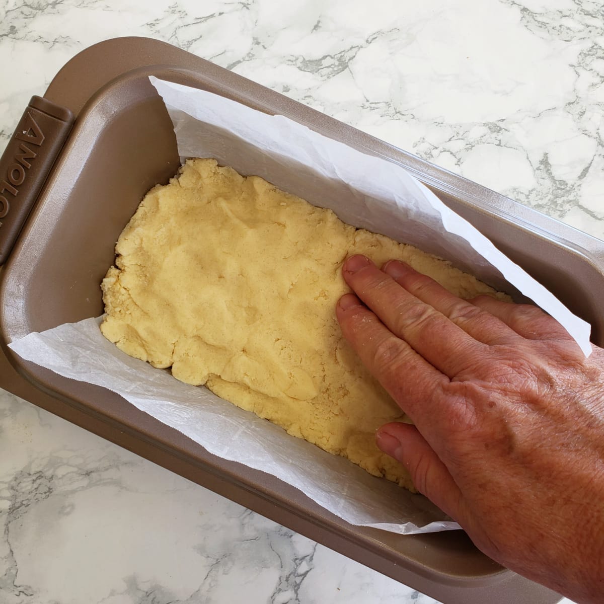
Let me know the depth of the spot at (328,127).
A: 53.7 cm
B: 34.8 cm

B: 34.8 cm

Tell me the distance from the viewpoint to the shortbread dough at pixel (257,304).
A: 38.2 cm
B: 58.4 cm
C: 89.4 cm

A: 38.2 cm

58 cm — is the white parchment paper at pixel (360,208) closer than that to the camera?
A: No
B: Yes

B: Yes

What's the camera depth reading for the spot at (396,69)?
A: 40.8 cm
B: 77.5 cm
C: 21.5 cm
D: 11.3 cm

A: 40.8 cm

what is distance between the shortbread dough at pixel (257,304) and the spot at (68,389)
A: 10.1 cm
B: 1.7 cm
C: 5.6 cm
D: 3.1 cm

A: 10.1 cm

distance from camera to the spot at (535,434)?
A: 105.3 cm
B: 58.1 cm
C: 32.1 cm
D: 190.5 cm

C: 32.1 cm

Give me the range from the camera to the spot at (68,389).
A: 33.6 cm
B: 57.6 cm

A: 33.6 cm

